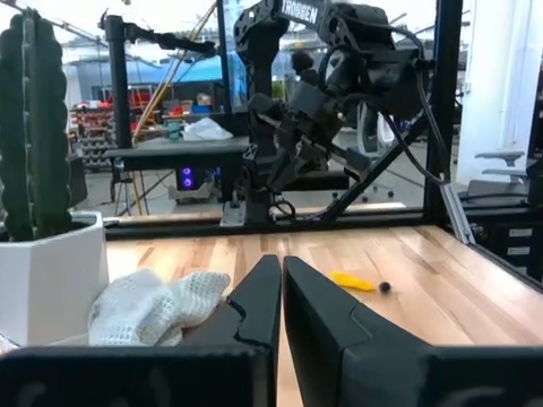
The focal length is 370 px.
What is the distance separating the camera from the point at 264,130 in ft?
2.267

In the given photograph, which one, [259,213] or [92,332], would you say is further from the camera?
[259,213]

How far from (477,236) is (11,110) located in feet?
2.768

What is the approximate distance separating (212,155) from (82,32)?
4.219m

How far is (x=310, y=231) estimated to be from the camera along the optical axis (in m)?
0.775

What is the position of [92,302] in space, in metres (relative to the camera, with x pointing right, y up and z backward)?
(-0.203, -0.112, -0.399)

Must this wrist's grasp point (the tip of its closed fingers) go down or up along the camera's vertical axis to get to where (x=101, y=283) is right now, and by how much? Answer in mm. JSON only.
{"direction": "down", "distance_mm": 72}

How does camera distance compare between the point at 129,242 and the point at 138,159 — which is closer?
the point at 129,242

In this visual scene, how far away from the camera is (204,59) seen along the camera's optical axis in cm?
133.9

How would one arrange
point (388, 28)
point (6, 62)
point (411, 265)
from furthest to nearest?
point (411, 265), point (388, 28), point (6, 62)

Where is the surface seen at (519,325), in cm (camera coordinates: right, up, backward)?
(29.6, -14.6, -45.3)

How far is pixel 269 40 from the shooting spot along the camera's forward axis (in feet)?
2.124

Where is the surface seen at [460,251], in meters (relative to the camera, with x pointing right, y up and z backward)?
(0.330, -0.084, -0.659)

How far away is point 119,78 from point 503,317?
3.575 feet

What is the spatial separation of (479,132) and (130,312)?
12.067 feet

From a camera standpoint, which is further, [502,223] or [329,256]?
[502,223]

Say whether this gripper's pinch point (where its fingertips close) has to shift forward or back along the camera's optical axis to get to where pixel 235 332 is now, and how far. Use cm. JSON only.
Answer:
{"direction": "back", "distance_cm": 4.8}

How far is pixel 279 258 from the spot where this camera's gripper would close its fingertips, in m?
0.551

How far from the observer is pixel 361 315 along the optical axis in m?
0.069

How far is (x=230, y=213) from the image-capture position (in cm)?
83.5

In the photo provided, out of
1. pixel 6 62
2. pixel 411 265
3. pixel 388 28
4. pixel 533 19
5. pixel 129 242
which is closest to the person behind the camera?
pixel 6 62

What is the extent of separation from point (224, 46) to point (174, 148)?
41.8cm

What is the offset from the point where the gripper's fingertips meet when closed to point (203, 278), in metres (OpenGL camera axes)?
(-0.090, -0.074, -0.345)

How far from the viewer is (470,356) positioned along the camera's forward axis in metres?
0.036

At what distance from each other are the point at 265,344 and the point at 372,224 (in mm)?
763

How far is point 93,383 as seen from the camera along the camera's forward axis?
3.5cm

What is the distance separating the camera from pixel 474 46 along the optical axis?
129.26 inches
